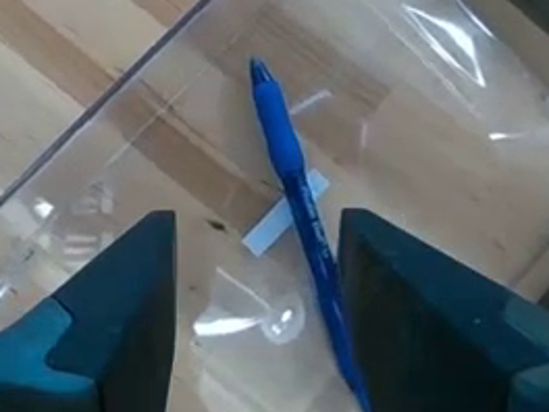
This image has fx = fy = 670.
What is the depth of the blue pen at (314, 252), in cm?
25.8
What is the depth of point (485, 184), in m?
0.27
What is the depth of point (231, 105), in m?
0.27
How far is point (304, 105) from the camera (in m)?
0.27
